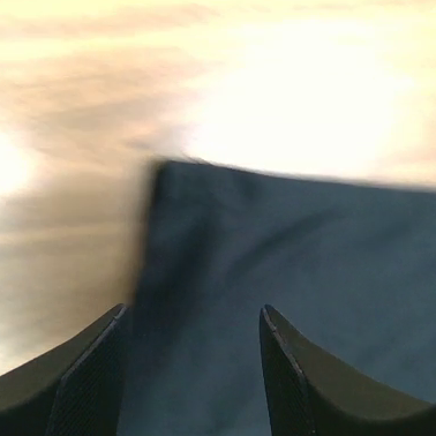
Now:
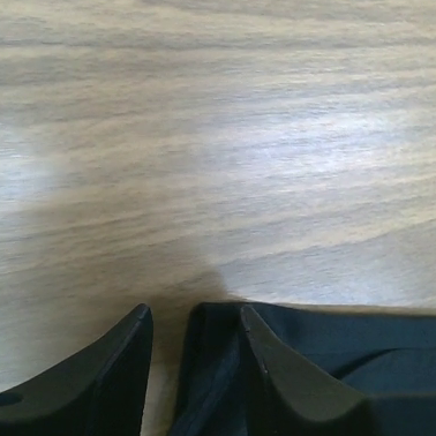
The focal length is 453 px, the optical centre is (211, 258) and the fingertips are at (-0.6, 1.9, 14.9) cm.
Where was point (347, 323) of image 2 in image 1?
[308, 186]
